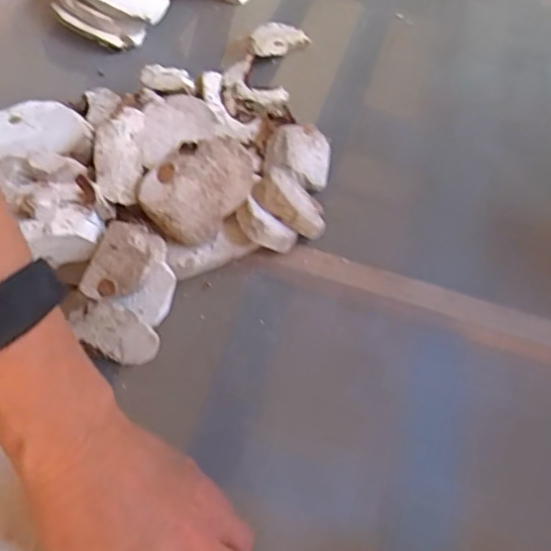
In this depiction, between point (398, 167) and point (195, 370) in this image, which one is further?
point (398, 167)

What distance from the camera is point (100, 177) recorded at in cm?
41.5

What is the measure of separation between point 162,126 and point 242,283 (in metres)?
0.132

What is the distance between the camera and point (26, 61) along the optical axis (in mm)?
624

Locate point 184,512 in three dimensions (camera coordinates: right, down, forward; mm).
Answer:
(-43, 113, 281)

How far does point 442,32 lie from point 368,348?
40.9 cm

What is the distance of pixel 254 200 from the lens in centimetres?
43.6

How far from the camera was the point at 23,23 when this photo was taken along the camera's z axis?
60.2 cm

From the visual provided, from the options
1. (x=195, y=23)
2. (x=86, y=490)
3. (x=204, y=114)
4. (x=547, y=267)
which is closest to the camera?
(x=86, y=490)

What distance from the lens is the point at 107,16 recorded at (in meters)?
0.572

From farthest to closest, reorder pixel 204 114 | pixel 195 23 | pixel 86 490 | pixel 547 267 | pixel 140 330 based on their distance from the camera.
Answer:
pixel 195 23 > pixel 547 267 > pixel 204 114 > pixel 140 330 > pixel 86 490

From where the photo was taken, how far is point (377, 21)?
0.669m

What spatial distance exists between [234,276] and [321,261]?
6.9 cm

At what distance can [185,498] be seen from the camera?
0.937ft

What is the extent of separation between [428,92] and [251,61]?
0.186 m

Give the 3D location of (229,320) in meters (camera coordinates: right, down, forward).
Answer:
(-0.033, 0.032, 0.423)

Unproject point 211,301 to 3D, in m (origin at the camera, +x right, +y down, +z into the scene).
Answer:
(-0.047, 0.019, 0.429)

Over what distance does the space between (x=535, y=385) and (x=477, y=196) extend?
222 mm

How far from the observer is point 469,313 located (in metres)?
0.438

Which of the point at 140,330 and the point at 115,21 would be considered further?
the point at 115,21

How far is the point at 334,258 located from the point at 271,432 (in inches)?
5.51

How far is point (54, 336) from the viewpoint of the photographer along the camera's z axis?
255mm
